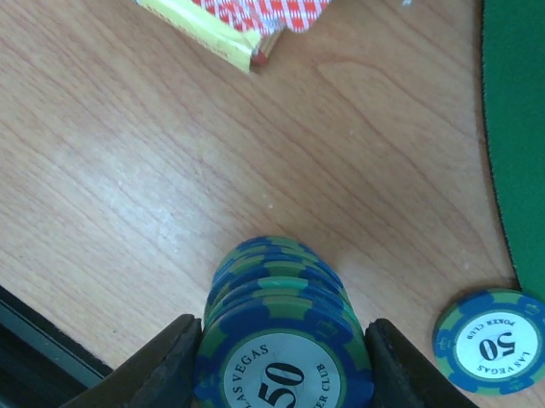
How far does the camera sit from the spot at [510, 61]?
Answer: 0.105 m.
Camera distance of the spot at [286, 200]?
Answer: 0.119 m.
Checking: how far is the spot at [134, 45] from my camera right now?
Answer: 0.111 m.
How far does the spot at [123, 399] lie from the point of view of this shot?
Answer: 0.058 m.
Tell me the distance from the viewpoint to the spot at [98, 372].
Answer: 0.142 m.
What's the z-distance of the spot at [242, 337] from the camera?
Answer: 0.079 m.
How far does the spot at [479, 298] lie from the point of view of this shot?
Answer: 0.119 m.
